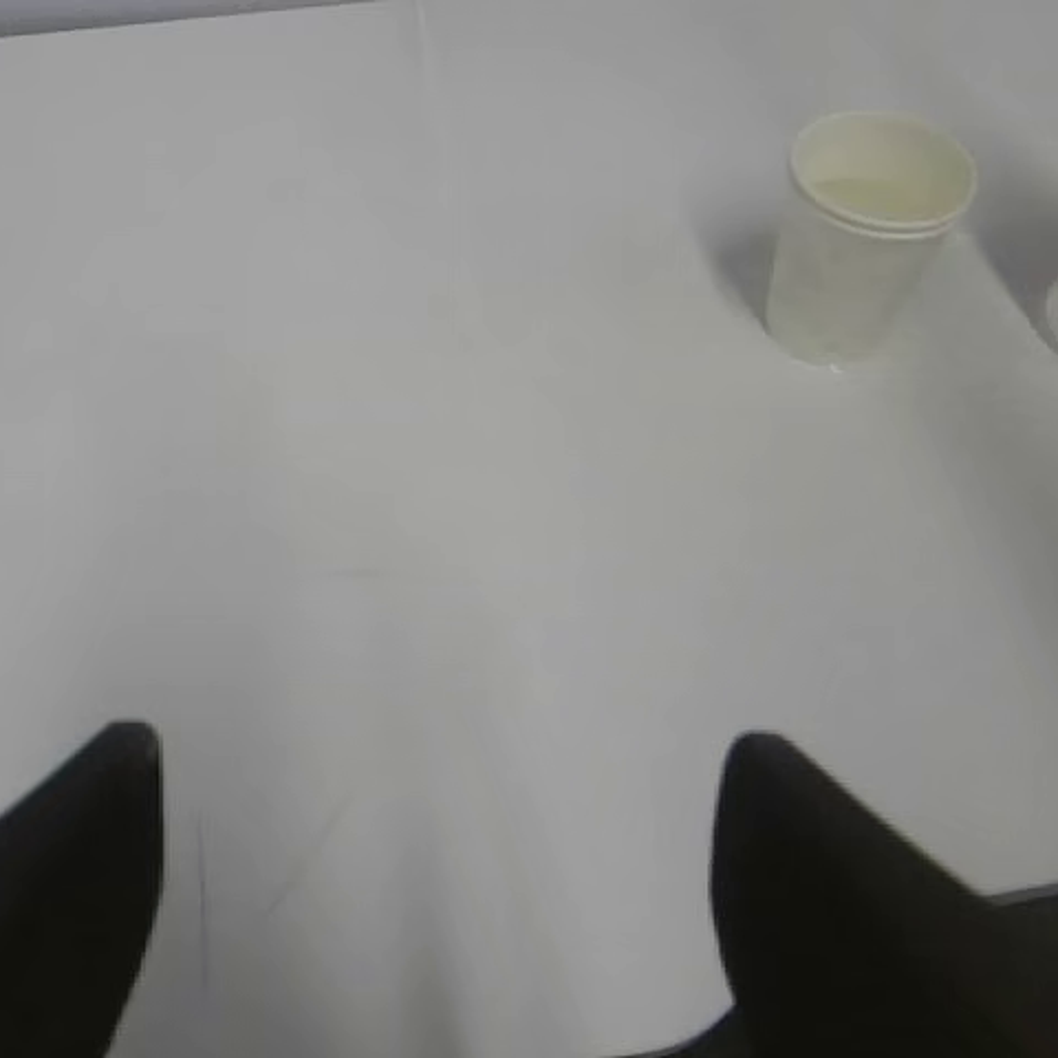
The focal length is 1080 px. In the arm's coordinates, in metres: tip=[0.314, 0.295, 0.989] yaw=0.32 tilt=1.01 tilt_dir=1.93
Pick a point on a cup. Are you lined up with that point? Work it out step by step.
Cup: pixel (869, 234)
Going straight down, the gripper lands: below the image
Error right in the image ≈ 0.143 m
Error up in the image ≈ 0.260 m
Image right, in the arm's axes = (cos(yaw), sin(yaw)) = (cos(0.32), sin(0.32)) = (0.949, 0.315)
Image up, in the arm's axes = (-sin(yaw), cos(yaw)) = (-0.315, 0.949)
Move = error right · image right + error up · image up = 0.143 · (0.949, 0.315) + 0.260 · (-0.315, 0.949) = (0.054, 0.292) m
New position = tip + move = (0.314, 0.295) + (0.054, 0.292) = (0.368, 0.587) m
Distance to move = √(0.054² + 0.292²) = 0.297 m
Lined up (within 0.02 m)? 0.297 ≥ 0.02, so no
